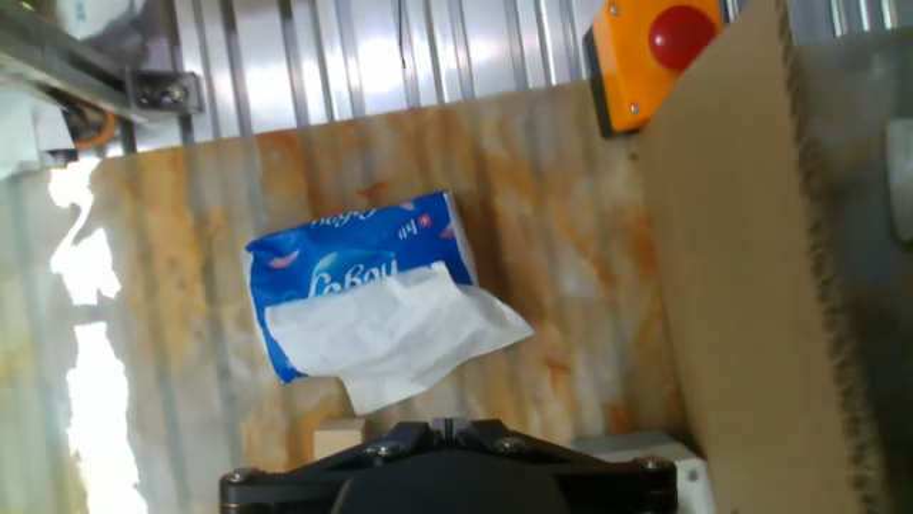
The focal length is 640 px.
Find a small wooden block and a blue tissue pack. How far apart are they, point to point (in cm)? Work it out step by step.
Small wooden block: pixel (340, 433), depth ≈ 42.2 cm
Blue tissue pack: pixel (357, 247), depth ≈ 40.9 cm
Gap across the image ≈ 12.2 cm
Depth gap = 42.2 - 40.9 = 1.3 cm
Distance = √(gap across the image² + depth gap²) = √(12.2² + 1.3²) = 12.3 cm
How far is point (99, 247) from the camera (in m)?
0.45
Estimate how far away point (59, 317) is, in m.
0.44
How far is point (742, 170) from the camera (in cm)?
23.4
